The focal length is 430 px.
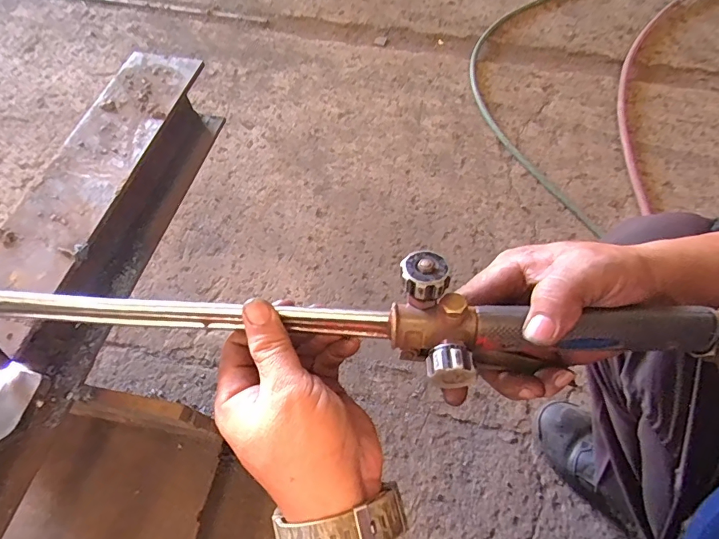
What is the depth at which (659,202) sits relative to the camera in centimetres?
89.5

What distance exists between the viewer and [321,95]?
1.100 meters

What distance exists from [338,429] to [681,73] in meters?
1.214

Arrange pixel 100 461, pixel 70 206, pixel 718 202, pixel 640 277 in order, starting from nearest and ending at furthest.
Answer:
pixel 640 277
pixel 70 206
pixel 100 461
pixel 718 202

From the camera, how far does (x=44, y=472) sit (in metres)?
0.547

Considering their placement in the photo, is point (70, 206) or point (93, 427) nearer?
point (70, 206)

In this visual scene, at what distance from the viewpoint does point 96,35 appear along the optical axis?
1203 millimetres

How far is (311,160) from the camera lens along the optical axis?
99.5 centimetres

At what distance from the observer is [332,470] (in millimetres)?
227

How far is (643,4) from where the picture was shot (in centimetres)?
105.8

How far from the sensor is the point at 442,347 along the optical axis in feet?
0.795

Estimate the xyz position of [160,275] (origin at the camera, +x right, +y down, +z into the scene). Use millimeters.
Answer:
(-395, 12, 855)

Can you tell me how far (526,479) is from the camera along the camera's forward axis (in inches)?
26.72

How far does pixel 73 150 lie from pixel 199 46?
0.852 metres

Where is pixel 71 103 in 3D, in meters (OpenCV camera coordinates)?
(-0.721, -0.416, 1.077)

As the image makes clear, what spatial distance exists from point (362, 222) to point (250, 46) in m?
0.651

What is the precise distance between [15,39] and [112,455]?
1.258 meters

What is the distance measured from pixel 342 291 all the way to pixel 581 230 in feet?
1.604

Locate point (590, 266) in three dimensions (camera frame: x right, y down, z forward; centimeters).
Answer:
(12.5, -0.2, 23.6)

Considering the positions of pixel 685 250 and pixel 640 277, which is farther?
pixel 685 250

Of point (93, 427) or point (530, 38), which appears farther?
point (530, 38)

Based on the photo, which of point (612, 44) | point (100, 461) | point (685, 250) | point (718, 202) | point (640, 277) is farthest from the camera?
point (612, 44)

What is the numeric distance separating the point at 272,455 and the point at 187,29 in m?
1.332
